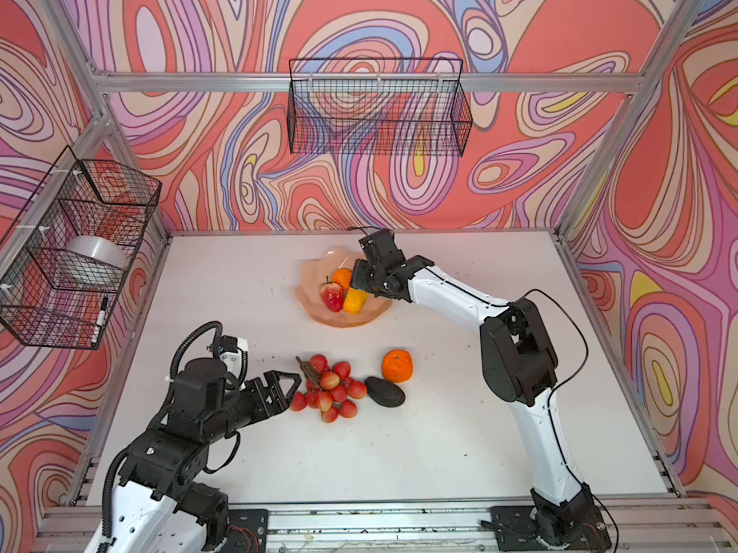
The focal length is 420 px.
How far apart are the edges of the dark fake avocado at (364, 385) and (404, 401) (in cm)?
8.7
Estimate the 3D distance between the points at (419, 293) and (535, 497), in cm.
38.0
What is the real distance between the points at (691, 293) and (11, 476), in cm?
126.2
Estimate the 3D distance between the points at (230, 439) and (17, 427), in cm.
39.7
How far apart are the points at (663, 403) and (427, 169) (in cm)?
75.6
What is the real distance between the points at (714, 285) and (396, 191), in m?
0.72
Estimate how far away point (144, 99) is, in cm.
96.2
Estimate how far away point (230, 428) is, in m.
0.62
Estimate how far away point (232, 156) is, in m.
1.09
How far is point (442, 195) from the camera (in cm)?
120.1
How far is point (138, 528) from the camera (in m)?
0.46
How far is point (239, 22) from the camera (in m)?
0.86
